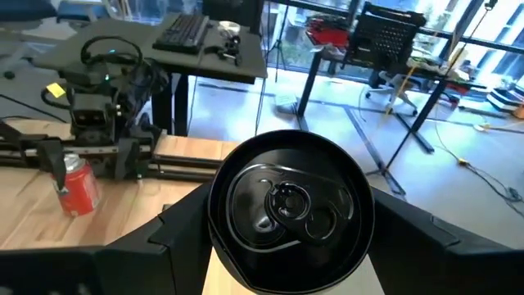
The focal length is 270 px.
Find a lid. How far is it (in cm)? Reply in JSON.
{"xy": [291, 214], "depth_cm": 8.1}
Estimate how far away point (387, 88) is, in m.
3.598
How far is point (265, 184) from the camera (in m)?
0.088
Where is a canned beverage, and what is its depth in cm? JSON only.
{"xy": [79, 195], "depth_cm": 50.6}
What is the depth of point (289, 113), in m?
2.850
